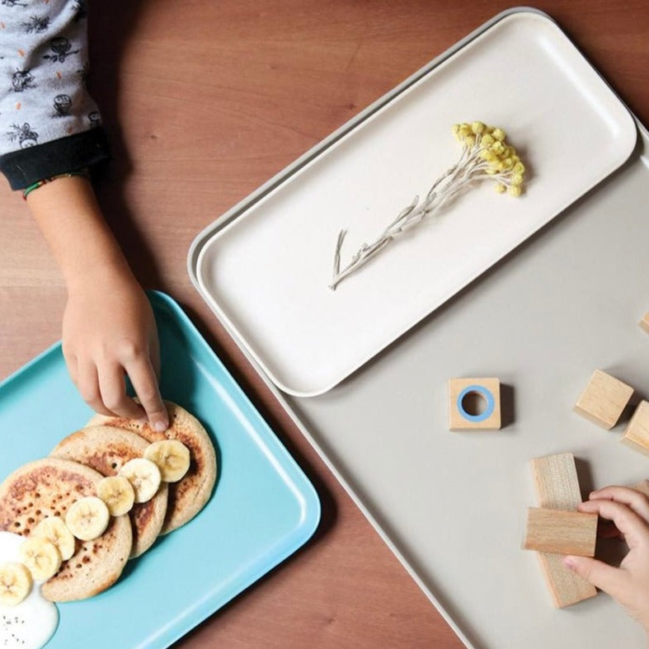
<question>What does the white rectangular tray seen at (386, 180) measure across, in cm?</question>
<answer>13.7 cm</answer>
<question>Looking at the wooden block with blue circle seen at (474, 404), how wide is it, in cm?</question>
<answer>3.5 cm</answer>
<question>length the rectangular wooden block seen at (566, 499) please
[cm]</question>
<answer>10.0 cm</answer>
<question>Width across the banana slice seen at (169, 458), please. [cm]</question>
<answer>3.0 cm</answer>
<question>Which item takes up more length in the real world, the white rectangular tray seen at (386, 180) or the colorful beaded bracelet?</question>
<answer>The white rectangular tray</answer>
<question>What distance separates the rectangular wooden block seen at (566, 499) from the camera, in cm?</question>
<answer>79.3 cm</answer>
